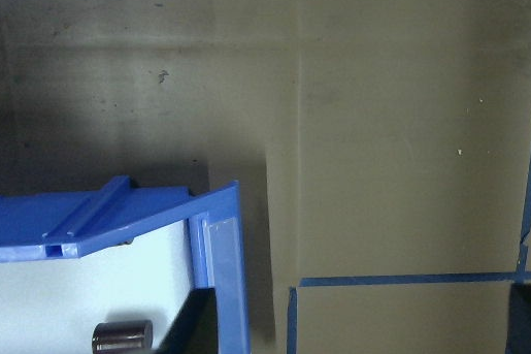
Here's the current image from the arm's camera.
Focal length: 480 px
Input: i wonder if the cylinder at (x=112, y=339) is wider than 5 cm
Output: no
